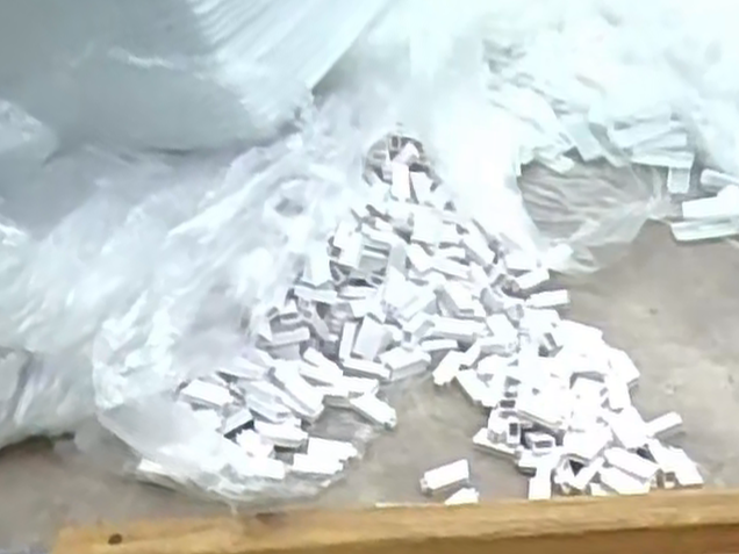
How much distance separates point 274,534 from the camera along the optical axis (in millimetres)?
408

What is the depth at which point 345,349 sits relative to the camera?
0.510 m

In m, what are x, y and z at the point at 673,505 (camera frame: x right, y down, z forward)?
(0.132, 0.100, 0.399)

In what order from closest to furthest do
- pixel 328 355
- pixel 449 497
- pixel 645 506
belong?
pixel 645 506 < pixel 449 497 < pixel 328 355

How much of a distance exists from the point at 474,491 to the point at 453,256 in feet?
0.496

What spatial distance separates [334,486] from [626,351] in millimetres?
173

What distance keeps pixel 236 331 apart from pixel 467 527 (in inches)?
6.39

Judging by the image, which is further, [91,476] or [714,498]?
[91,476]

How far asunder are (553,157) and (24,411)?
362mm

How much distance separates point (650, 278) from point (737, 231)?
0.070 m

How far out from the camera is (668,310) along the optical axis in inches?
20.25

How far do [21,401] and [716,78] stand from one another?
0.447 m

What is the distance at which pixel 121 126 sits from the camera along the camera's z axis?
1.931 feet

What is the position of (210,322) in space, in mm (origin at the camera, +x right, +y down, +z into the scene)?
(-82, 23, 484)

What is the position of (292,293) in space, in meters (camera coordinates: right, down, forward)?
(-0.041, 0.009, 0.498)

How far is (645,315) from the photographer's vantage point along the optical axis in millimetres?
516

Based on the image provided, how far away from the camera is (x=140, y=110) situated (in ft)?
1.873

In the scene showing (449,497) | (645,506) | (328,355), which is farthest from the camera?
(328,355)

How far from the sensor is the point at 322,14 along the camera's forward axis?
0.658 m

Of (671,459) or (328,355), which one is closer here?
(671,459)

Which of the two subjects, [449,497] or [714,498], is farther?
[449,497]

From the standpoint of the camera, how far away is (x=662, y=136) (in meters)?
0.615

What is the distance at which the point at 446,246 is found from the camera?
543 mm
